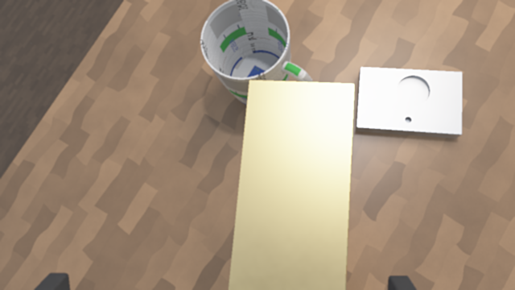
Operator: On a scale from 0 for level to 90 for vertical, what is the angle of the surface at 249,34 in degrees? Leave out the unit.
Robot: 85
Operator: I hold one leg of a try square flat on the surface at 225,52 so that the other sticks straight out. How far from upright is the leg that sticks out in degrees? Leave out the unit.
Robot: 85
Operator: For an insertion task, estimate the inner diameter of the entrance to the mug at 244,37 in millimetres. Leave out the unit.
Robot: 73
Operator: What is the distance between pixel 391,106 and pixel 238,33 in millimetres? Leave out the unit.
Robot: 166
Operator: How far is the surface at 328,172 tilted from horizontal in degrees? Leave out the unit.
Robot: 0
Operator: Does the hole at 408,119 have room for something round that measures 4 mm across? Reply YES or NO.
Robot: YES
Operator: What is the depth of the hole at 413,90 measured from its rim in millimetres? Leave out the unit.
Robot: 7
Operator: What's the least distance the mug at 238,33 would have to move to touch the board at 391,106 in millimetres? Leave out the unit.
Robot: 50
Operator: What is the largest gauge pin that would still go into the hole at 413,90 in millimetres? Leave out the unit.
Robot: 31
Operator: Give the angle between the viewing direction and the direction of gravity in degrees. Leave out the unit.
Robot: 15
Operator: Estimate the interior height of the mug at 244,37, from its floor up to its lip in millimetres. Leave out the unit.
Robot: 93
